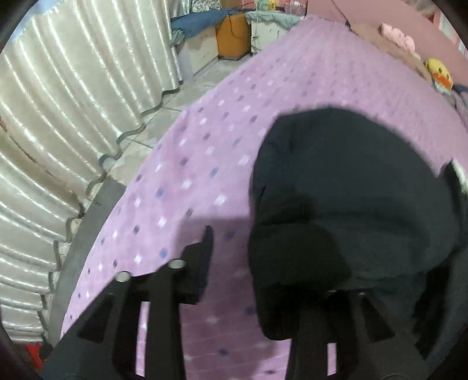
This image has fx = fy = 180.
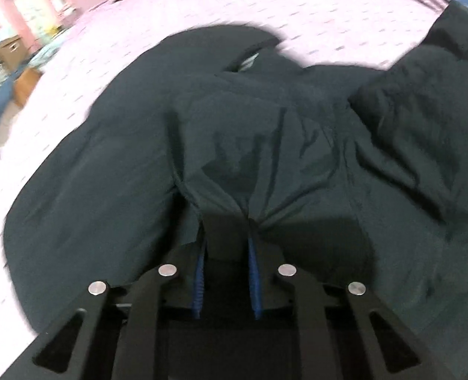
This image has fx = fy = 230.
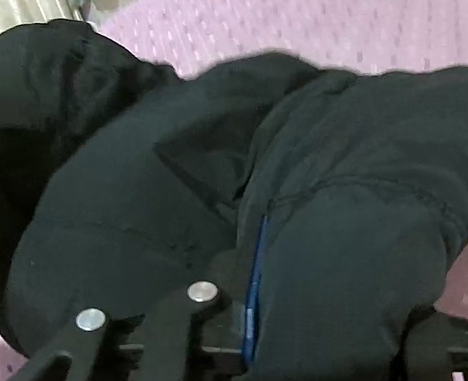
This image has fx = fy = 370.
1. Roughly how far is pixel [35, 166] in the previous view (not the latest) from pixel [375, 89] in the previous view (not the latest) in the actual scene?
approximately 44.6 cm
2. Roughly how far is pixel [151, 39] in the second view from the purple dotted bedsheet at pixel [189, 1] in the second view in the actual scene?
approximately 25.1 cm
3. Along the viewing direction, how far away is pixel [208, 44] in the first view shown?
approximately 105.3 cm
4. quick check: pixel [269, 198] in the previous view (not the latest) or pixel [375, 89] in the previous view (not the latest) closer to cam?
pixel [269, 198] in the previous view (not the latest)
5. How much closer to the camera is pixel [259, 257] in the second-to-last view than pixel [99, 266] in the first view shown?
8.6 cm
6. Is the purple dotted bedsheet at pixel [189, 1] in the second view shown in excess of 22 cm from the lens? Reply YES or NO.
YES
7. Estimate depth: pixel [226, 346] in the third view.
approximately 7.4 cm
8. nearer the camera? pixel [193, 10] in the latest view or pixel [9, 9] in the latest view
pixel [193, 10] in the latest view
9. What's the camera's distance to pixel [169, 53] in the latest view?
approximately 55.2 cm
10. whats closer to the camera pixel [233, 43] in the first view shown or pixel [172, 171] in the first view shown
pixel [172, 171] in the first view shown
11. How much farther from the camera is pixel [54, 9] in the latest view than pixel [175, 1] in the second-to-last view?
88.7 cm
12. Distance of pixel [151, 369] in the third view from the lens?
approximately 6.4 cm
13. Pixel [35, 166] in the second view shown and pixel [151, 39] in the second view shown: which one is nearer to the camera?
pixel [35, 166] in the second view shown
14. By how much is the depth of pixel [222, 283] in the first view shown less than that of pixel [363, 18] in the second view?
15.3 cm
